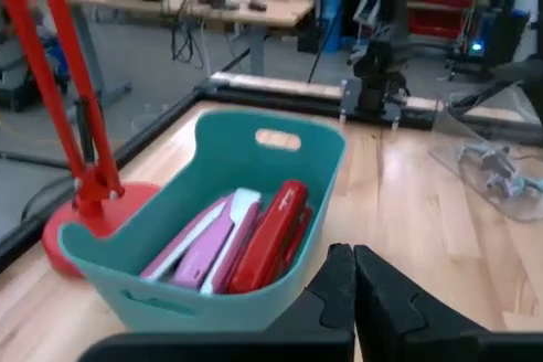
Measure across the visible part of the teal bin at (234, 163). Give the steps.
Actual size ≈ 29.1 cm
Opposite edges: (117, 314), (341, 135)
Size in pixels = √((341 - 117)² + (314 - 135)²) = 287 px
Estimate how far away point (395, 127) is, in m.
0.720
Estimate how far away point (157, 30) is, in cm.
435.0
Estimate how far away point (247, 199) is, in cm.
43.6
